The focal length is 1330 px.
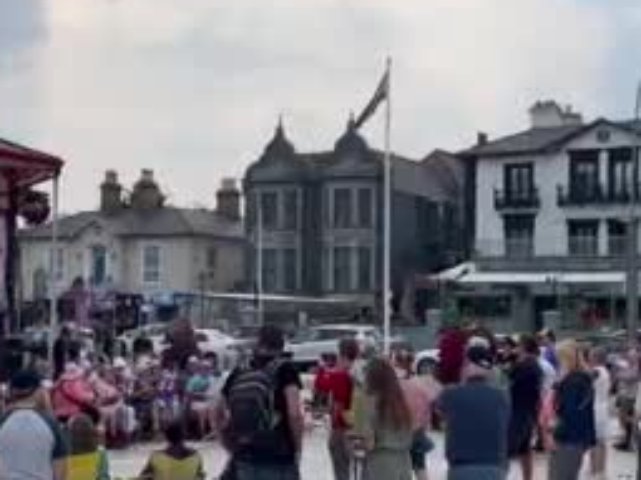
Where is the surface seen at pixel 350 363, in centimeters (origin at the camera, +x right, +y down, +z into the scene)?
(27, 111, 1205)

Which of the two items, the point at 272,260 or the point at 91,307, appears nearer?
the point at 91,307

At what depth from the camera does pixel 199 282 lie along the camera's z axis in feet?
220

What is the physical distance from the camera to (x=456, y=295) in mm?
57670

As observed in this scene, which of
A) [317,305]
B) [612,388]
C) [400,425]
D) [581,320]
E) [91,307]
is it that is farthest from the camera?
[317,305]

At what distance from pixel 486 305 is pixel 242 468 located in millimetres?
49665

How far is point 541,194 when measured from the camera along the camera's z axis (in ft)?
192

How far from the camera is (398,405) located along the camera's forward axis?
27.1 feet

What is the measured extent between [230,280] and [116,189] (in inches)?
304

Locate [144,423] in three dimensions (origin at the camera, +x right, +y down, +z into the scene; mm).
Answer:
(-2543, 2656, 19057)

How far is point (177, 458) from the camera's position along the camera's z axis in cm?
1021

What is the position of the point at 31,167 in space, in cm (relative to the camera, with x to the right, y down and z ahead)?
(-465, -118, 2117)

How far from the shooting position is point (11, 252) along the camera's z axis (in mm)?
22847

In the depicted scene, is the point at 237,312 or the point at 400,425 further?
the point at 237,312

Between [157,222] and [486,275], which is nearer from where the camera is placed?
[486,275]

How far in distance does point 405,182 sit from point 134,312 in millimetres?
19175

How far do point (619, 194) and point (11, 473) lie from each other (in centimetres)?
5176

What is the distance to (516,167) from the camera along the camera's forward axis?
59.5 meters

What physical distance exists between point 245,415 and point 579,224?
168 ft

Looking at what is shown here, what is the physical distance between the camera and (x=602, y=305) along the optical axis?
54944 mm

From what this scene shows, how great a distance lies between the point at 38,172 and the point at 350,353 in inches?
426

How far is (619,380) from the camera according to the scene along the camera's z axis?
1972cm

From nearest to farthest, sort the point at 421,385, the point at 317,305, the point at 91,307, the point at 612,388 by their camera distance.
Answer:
1. the point at 421,385
2. the point at 612,388
3. the point at 91,307
4. the point at 317,305
